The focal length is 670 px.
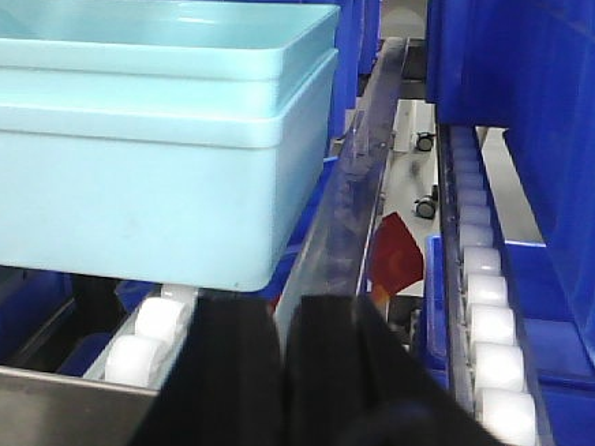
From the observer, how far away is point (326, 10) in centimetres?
50.1

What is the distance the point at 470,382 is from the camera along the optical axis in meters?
0.321

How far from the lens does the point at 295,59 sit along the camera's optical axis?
34.4cm

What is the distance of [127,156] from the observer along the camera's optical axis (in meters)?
0.333

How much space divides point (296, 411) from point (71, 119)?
275 mm

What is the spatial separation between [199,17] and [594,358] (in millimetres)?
366

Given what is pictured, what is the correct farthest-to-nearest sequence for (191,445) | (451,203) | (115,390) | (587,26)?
(451,203)
(587,26)
(115,390)
(191,445)

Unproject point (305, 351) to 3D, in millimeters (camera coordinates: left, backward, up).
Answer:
(-1, -97, -18)

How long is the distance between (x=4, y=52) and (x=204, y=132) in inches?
4.16

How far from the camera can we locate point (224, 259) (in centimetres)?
35.1

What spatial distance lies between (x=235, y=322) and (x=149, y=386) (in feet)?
0.741

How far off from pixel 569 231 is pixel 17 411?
0.298 meters

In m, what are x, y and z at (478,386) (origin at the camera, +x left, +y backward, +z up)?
(-0.081, -0.316, -0.073)

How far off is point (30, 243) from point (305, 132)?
164mm

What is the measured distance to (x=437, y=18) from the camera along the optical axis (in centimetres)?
67.9

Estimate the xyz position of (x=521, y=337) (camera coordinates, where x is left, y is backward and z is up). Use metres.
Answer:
(-0.111, -0.346, -0.056)

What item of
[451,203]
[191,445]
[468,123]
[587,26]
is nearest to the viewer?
[191,445]

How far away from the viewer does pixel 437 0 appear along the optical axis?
2.191 feet

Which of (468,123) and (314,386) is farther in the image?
(468,123)

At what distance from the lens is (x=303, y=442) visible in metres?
0.081

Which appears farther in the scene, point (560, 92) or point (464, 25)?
point (464, 25)

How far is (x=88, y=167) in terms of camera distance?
13.37 inches

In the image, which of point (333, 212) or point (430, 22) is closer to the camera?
point (333, 212)
